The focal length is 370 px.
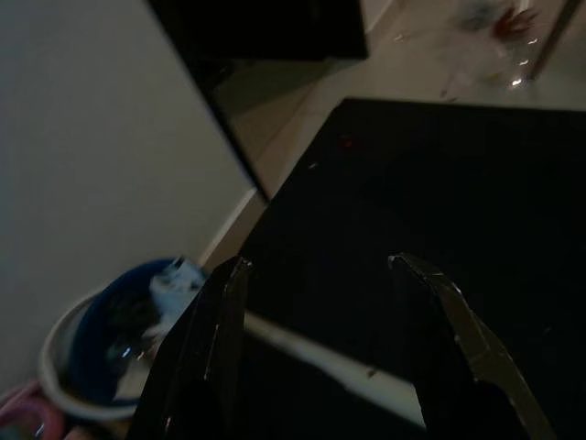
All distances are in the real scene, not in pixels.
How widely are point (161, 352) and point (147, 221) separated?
2.755 ft

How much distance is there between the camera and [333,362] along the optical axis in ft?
2.793

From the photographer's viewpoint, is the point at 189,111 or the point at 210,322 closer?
the point at 210,322

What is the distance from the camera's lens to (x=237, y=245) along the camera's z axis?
1116mm

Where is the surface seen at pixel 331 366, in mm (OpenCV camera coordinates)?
(81, 334, 848)

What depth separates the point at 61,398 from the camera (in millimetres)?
609

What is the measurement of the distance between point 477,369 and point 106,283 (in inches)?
34.22

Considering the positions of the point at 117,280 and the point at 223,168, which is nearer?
the point at 117,280

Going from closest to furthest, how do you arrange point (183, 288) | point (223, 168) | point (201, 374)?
point (201, 374), point (183, 288), point (223, 168)

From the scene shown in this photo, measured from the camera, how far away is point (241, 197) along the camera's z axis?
1.099 m

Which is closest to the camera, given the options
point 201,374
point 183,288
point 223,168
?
point 201,374

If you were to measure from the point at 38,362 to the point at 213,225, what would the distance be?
49.4cm

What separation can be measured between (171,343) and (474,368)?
0.057m

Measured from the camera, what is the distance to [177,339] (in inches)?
2.95

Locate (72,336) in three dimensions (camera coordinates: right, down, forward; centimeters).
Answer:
(-43.9, 23.2, 73.3)

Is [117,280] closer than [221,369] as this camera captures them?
No

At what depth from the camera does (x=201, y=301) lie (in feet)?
0.276

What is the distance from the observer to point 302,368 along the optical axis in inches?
34.13

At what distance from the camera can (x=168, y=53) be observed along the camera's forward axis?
0.802m

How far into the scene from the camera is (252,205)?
112.8cm

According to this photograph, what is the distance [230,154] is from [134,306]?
0.464m

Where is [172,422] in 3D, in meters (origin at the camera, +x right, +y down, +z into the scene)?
(-0.020, 0.033, 0.061)
